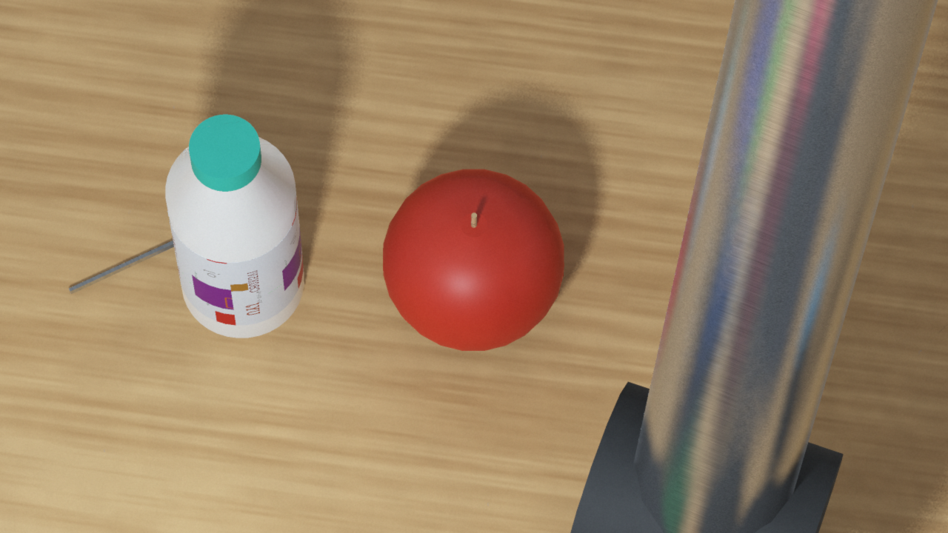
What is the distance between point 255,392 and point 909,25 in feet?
1.720

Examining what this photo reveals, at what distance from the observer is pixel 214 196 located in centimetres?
146.4

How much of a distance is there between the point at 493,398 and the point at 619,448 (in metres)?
0.190

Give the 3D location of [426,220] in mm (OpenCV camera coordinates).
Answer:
(-21, -20, 1518)

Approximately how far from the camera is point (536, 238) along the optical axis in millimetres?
1519

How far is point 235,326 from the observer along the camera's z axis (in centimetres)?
155.8

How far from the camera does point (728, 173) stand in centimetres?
119.0

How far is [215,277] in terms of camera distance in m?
1.511

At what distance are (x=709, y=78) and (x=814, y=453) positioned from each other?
288mm

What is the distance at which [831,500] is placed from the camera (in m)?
1.541

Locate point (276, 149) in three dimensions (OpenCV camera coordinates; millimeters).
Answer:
(-86, -51, 1497)

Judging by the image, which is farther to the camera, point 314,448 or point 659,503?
point 314,448

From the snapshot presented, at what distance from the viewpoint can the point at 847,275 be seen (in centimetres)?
123.5

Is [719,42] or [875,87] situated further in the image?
[719,42]

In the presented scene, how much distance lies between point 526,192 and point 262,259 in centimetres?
12.4

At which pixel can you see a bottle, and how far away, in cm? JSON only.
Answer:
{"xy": [235, 229], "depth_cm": 147.5}

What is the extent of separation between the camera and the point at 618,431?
4.525ft

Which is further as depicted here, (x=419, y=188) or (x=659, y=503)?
(x=419, y=188)
